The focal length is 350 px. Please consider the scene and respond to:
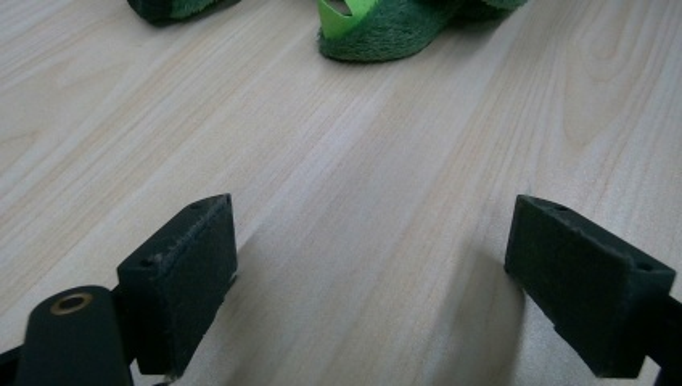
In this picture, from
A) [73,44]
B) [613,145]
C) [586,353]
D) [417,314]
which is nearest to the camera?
[586,353]

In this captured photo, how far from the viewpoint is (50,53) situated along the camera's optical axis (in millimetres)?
146

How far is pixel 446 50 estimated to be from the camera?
14.7cm

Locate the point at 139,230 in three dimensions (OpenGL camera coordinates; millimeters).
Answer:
(-63, -12, -108)

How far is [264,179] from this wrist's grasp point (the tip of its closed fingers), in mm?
37

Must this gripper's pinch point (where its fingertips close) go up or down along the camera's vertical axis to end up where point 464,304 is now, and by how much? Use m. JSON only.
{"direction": "down", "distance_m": 0.024}

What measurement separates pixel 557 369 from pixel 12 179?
0.578ft

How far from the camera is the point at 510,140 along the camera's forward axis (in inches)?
4.91

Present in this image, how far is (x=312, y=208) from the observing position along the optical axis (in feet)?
0.367

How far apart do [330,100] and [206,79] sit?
5.1 cm

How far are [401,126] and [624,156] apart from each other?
79 millimetres

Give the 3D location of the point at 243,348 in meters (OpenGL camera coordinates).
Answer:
(-0.026, -0.041, -0.092)

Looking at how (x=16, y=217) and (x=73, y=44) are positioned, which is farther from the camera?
(x=73, y=44)

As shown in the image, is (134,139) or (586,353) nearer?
(586,353)

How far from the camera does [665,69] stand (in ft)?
0.466

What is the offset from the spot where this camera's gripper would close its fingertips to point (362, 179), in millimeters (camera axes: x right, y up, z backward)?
(-2, 12, -4)

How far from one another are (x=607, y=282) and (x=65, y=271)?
134 millimetres

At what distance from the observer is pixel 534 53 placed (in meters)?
0.146

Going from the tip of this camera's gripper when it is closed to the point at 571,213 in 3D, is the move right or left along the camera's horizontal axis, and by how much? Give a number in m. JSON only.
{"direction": "right", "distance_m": 0.040}

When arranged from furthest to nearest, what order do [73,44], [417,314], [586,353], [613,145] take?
1. [73,44]
2. [613,145]
3. [417,314]
4. [586,353]

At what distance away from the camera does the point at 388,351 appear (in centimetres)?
9.2

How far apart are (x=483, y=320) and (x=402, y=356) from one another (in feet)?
0.081

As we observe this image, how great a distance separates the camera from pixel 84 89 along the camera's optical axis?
0.136 metres

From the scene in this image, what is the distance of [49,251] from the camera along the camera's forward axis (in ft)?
0.343

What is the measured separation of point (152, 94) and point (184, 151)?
0.033 m

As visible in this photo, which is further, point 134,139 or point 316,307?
point 134,139

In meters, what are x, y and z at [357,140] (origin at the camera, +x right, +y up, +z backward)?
(0.006, 0.019, -0.125)
